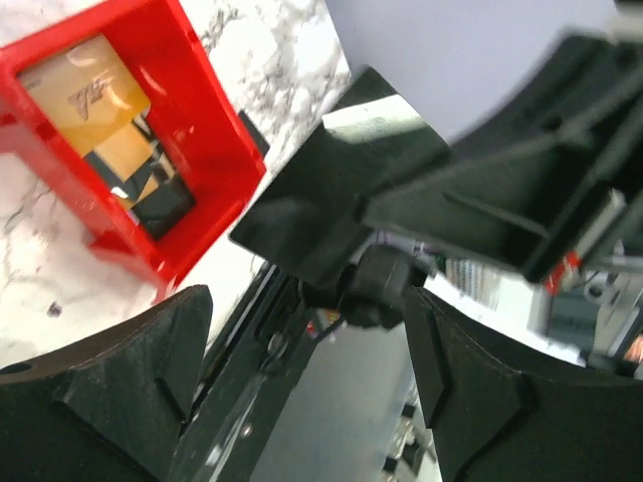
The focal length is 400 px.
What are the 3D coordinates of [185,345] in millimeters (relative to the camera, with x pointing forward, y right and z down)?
(120, -43, 30)

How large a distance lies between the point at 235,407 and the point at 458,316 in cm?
36.7

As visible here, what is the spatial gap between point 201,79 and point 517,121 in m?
0.205

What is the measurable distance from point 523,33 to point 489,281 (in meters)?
0.552

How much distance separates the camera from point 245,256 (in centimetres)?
41.1

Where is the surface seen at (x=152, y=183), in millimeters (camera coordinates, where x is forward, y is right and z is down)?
(309, -136, -49)

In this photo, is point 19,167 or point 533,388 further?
point 19,167

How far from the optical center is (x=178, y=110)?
0.296 m

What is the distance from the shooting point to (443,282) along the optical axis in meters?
0.419

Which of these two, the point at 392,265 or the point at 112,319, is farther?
the point at 392,265

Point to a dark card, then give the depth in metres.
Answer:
[333, 190], 0.157 metres

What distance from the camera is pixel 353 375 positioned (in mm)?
627

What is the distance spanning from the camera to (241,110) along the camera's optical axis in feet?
1.274

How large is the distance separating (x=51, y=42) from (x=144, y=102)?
0.111m

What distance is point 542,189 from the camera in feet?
0.555

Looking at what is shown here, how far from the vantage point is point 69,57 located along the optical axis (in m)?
0.254

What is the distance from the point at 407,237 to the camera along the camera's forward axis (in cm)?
17.2
